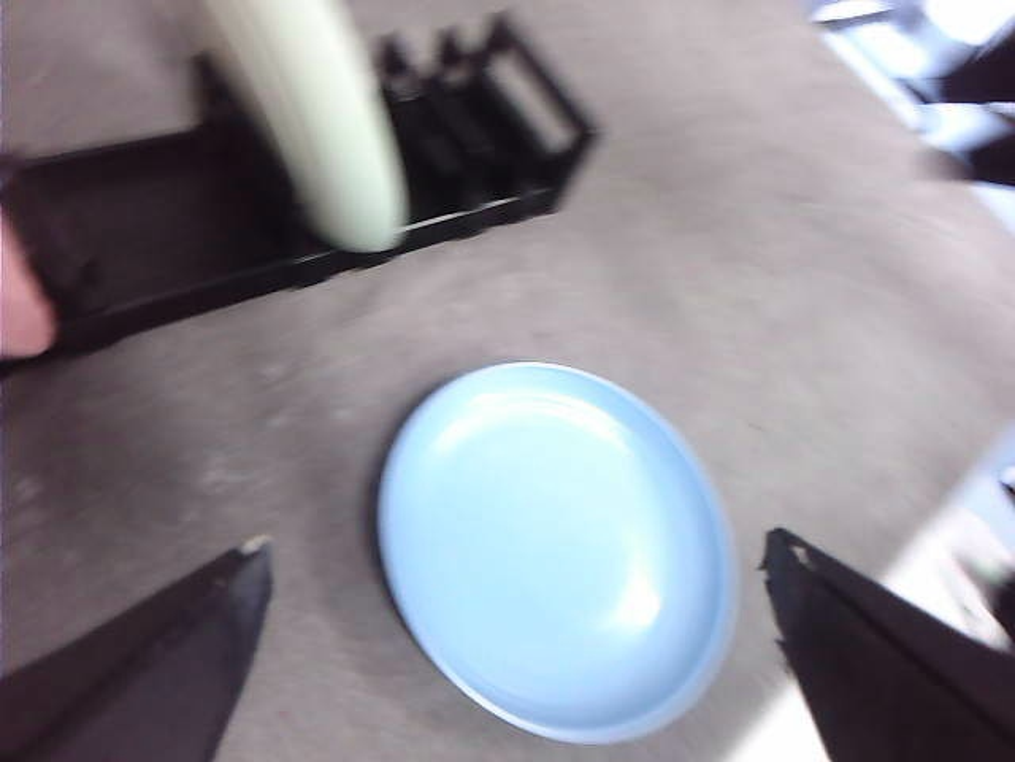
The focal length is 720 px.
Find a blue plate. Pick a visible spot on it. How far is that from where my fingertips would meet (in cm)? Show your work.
Where the fingertips would meet: at (525, 555), depth ~ 12.3 cm
Blue plate: at (555, 548), depth ~ 39.8 cm
Forward = object depth - fingertip depth = 39.8 - 12.3 = 27.5 cm
Right of the fingertips ~ 1.9 cm
Down from the fingertips ~ 6.3 cm
Distance = sqrt(forward**2 + right**2 + down**2) = sqrt(27.5**2 + 1.9**2 + 6.3**2) = 28.3 cm
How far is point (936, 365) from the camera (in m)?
0.624
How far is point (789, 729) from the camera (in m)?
0.410
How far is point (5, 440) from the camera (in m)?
0.331
